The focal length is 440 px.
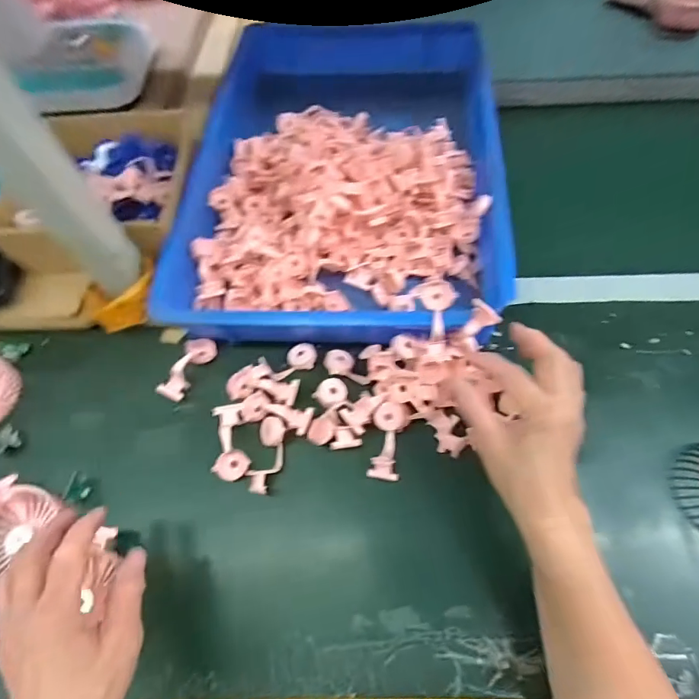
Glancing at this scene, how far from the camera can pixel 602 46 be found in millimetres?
951

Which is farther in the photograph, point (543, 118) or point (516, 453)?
point (543, 118)

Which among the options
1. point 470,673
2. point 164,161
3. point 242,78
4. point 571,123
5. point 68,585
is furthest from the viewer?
point 571,123

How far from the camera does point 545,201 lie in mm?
1297

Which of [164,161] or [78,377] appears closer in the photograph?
[78,377]

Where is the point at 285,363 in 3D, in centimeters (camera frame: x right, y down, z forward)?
(-7.0, 1.6, 49.4)

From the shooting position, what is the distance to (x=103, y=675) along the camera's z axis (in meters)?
0.285

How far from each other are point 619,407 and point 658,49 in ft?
2.720

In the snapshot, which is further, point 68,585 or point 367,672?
point 367,672

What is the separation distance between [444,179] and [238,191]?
0.843ft

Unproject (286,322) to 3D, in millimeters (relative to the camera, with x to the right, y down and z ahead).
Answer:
(-69, -29, 495)

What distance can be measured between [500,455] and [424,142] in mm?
411

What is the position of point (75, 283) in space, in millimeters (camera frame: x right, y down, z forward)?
(-335, -80, 562)

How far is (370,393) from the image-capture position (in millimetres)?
456

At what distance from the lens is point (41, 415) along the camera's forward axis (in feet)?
1.606

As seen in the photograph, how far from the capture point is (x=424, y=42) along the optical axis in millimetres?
675

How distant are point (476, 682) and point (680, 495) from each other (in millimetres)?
262

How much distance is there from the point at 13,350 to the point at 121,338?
0.123m

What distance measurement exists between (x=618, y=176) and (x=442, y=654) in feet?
4.201

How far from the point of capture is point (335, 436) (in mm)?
432

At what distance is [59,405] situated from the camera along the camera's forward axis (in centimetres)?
49.3

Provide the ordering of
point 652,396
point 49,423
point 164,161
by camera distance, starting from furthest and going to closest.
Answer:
1. point 164,161
2. point 49,423
3. point 652,396

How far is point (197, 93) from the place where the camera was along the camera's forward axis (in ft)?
2.478
